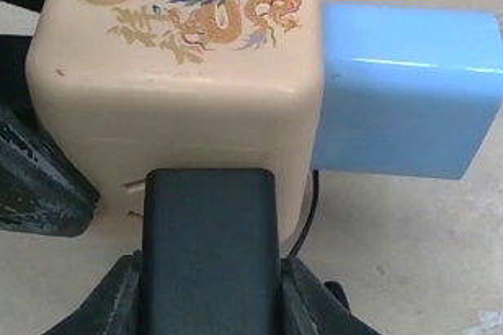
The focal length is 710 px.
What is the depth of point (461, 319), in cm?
21.7
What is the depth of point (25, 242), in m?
0.228
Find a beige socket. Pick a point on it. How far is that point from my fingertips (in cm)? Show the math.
Where the fingertips would meet: pixel (213, 265), depth ≈ 14.8 cm
Beige socket: pixel (177, 46), depth ≈ 13.2 cm
Ahead = object depth - fingertip depth = 13.2 - 14.8 = -1.6 cm
Right of the fingertips ≈ -0.6 cm
Down from the fingertips ≈ -4.3 cm
Straight-line distance = √(ahead² + right² + down²) = √((-1.6)² + (-0.6)² + (-4.3)²) = 4.6 cm
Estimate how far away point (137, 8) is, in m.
0.137
